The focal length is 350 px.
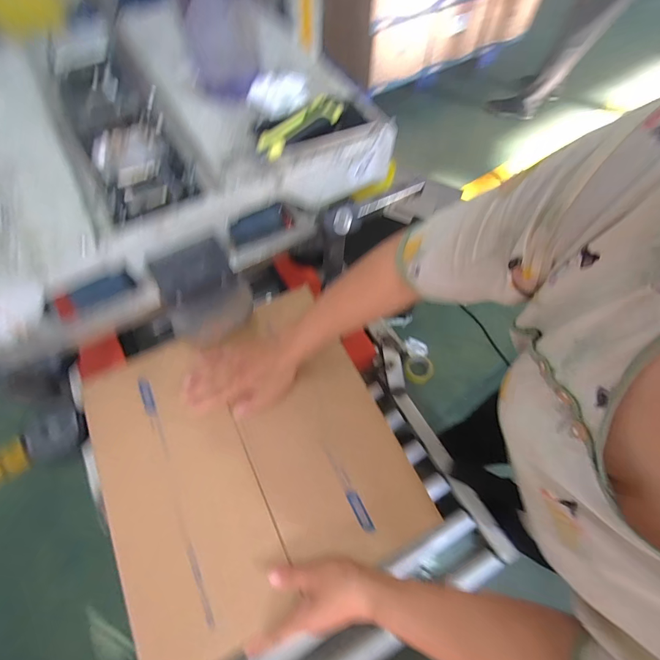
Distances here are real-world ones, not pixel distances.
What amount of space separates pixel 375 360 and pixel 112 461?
0.531 meters

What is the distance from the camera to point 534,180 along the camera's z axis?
0.220m

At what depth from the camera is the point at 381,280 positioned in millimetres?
379

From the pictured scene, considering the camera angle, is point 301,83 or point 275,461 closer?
point 275,461

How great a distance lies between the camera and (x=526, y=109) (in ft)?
6.970

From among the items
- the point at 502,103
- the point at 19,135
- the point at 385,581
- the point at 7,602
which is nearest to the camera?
the point at 385,581

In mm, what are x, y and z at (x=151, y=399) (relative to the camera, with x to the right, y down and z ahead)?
(-236, 92, 461)

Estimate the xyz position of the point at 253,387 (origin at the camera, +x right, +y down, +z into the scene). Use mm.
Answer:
(-99, 74, 453)

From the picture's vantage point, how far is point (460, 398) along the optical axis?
129.4 centimetres

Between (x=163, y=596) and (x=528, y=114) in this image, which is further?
(x=528, y=114)

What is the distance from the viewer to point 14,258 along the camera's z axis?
38.6cm

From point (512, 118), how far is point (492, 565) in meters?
2.440

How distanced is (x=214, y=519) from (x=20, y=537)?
1122mm

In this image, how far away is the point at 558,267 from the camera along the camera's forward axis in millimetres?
211

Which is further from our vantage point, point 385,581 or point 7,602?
point 7,602

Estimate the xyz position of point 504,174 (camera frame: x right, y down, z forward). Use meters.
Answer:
(0.895, -0.798, 1.787)

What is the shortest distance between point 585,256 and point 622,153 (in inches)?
2.01

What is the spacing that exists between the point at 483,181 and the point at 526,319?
1.800 meters

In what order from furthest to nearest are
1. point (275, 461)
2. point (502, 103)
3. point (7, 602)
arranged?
point (502, 103) > point (7, 602) > point (275, 461)

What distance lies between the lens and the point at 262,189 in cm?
46.0

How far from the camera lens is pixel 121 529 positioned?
39.9 centimetres

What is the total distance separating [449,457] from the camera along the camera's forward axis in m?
0.686

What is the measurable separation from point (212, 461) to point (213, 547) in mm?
91
